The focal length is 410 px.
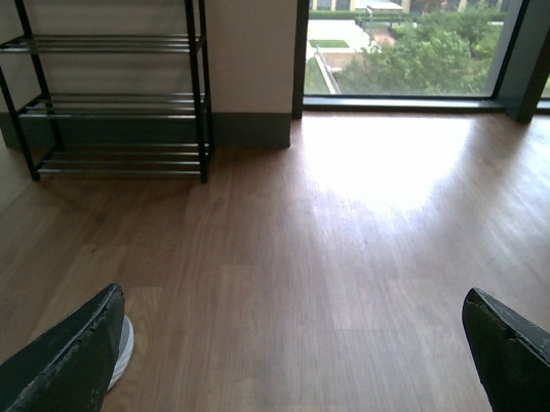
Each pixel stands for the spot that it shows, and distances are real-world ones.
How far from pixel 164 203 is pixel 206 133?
1.184ft

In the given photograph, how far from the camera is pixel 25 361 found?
6.9cm

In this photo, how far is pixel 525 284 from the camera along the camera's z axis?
83.5 cm

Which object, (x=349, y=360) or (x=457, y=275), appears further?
(x=457, y=275)

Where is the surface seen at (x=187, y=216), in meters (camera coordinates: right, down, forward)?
(-0.214, 0.026, 0.988)

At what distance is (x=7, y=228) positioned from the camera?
920 millimetres

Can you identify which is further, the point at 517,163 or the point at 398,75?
the point at 398,75

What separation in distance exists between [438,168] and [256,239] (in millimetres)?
661

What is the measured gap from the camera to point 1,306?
72.7 centimetres

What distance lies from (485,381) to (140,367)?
0.65 m

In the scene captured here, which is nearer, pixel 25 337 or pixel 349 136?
pixel 25 337

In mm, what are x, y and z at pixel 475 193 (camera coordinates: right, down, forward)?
(551, -35, 1139)

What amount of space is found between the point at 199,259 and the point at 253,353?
0.854ft

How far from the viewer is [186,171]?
1177 millimetres

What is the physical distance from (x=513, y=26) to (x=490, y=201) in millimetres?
876

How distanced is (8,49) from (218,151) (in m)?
0.61

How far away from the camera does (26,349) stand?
7.2cm

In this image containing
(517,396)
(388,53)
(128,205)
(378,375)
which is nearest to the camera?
(517,396)

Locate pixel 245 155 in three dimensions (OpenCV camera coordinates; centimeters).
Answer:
(-9.2, -15.9, 128.0)

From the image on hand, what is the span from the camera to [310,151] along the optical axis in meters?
1.32

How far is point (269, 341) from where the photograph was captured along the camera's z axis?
0.69 m

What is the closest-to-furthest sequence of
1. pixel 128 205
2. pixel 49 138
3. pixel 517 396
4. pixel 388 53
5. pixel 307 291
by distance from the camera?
pixel 517 396
pixel 307 291
pixel 128 205
pixel 49 138
pixel 388 53

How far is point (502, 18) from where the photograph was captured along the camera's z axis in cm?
155.6
